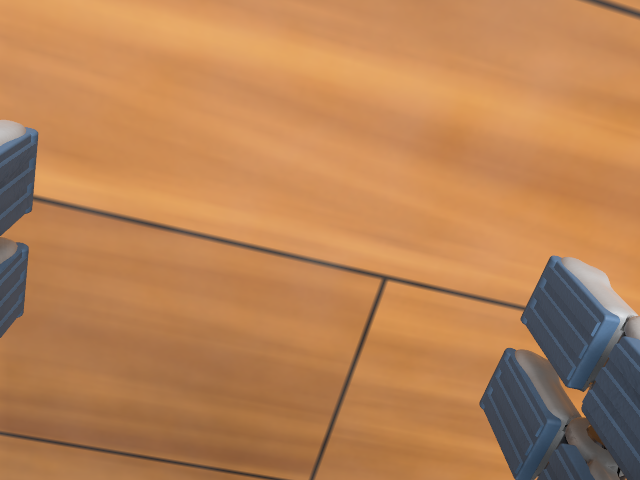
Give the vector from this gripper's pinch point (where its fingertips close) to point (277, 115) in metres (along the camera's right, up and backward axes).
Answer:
(-0.007, 0.056, -0.072)

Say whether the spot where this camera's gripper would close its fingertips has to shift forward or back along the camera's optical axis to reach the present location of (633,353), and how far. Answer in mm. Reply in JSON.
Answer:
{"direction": "back", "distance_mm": 35}

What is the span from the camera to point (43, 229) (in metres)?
0.235

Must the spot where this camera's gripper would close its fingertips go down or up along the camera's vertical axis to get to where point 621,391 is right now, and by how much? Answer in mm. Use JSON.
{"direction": "down", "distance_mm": 18}

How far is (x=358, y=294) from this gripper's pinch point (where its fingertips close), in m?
0.109

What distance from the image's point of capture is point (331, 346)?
10.41 inches

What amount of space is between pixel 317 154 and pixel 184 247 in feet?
0.213

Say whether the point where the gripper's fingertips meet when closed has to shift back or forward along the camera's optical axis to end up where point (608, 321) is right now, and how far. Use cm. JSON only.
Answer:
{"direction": "back", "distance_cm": 2.5}

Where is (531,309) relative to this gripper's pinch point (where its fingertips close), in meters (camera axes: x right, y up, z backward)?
(0.060, -0.007, -0.001)

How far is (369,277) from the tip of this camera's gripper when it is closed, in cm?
10.6

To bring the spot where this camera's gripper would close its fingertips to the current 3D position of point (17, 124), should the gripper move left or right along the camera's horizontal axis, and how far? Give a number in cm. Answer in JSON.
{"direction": "left", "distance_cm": 5.4}

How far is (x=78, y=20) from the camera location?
8.00 inches

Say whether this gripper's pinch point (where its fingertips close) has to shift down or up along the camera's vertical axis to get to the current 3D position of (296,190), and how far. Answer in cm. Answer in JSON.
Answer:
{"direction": "up", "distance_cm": 2.9}

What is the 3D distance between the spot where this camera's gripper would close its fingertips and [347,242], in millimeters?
97

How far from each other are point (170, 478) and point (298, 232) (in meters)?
0.145

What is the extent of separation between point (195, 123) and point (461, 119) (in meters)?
0.097

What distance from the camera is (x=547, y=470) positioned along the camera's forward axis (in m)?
0.131

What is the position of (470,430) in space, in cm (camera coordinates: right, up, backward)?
(7.2, -9.1, -28.9)

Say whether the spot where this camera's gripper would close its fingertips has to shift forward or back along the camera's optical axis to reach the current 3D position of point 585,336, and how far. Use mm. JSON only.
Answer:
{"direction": "back", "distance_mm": 20}

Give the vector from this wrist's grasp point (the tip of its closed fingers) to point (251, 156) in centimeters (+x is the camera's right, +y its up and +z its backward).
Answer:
(-1.7, 4.2, -7.8)
